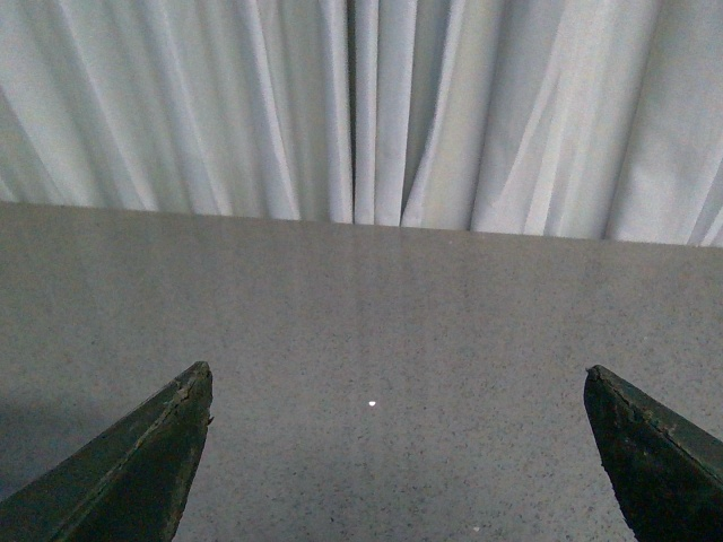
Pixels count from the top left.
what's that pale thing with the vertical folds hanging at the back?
it's a curtain.
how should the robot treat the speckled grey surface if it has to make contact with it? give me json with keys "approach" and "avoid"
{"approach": "come down slowly and make light contact", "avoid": "pressing hard or scraping the fingertips across it"}
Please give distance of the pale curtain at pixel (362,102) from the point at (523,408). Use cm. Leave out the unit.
41.2
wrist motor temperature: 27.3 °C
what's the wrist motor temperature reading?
27.3 °c
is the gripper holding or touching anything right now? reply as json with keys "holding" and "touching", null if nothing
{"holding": null, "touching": null}
